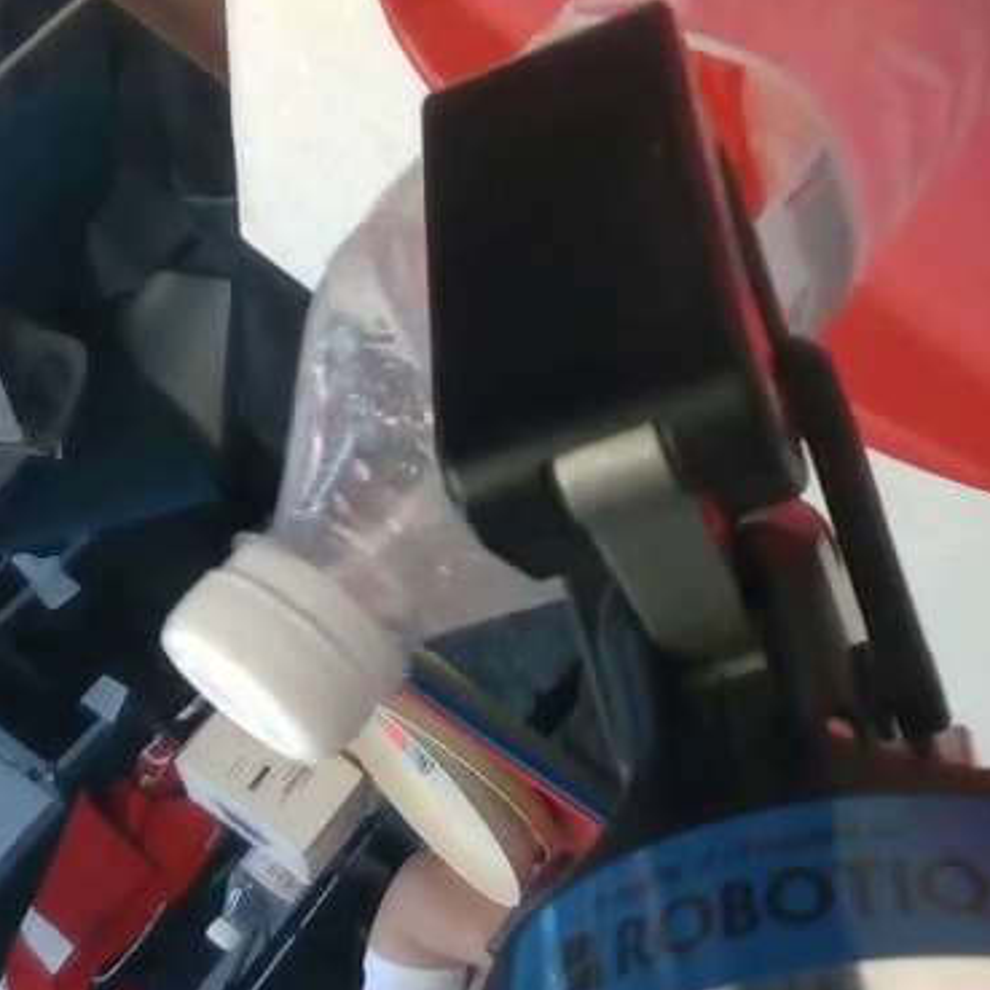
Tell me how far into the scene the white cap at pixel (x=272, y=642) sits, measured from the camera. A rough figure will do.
Close to 21cm.
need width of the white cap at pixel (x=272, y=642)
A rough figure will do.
It's about 3cm across.
